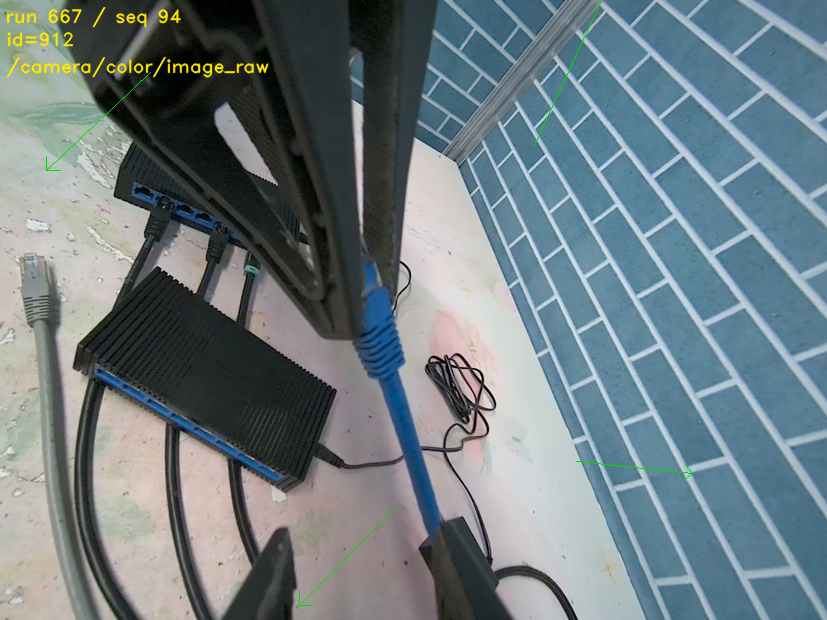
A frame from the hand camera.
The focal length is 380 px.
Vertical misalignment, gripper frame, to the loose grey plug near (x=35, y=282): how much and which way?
up: 9 millimetres
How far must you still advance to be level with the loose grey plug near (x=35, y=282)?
148 millimetres
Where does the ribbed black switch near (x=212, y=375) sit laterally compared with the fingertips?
left: 85 millimetres
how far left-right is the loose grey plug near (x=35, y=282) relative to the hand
left: 185 millimetres
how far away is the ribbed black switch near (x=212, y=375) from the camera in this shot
230 millimetres
